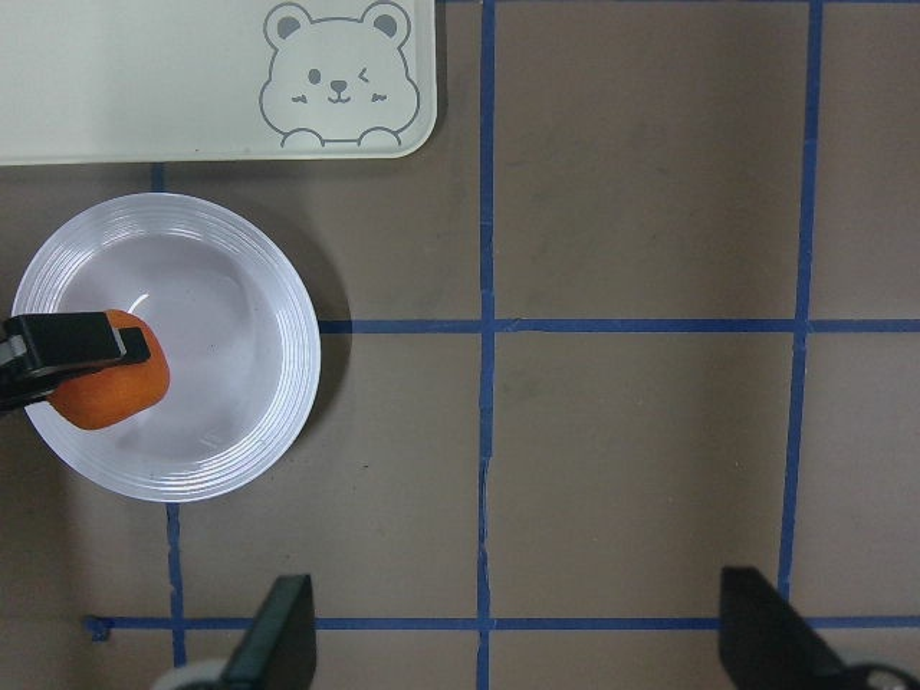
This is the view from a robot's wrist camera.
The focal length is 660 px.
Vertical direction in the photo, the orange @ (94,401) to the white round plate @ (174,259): up.
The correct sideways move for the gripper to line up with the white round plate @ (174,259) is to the left.
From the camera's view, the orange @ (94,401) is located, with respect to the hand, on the left.
